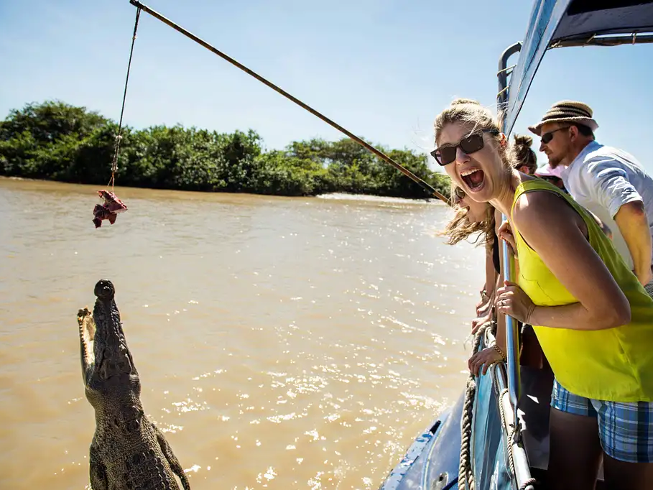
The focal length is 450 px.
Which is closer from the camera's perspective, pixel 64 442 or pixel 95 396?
pixel 95 396

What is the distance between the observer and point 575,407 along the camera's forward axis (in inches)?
52.9

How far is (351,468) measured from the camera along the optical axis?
10.3 feet

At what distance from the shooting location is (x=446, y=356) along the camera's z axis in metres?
5.05

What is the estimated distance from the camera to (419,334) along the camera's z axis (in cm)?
572

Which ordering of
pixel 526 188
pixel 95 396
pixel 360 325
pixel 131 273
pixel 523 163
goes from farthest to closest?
1. pixel 131 273
2. pixel 360 325
3. pixel 523 163
4. pixel 95 396
5. pixel 526 188

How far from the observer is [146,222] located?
1267cm

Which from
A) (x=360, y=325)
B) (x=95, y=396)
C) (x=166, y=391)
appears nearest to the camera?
(x=95, y=396)

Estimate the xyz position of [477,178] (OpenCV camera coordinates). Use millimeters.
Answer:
(454, -200, 1341)

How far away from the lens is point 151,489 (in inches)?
82.2

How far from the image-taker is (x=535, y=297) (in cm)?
124

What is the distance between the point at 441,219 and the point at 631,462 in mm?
21280

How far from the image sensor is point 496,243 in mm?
2375

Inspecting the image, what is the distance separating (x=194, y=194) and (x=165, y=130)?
7.61 metres

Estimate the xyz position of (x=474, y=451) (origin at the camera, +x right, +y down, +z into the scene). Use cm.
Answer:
(58, 81, 176)

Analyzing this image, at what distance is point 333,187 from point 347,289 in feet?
80.1

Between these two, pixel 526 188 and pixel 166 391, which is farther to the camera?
pixel 166 391

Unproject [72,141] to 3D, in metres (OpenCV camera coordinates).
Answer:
(-15.34, -6.25, 27.76)

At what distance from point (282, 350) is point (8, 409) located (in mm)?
2421

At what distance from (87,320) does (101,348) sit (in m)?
0.31

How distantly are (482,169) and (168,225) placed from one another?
12054 mm

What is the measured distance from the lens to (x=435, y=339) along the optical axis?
558 cm

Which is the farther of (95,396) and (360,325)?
(360,325)
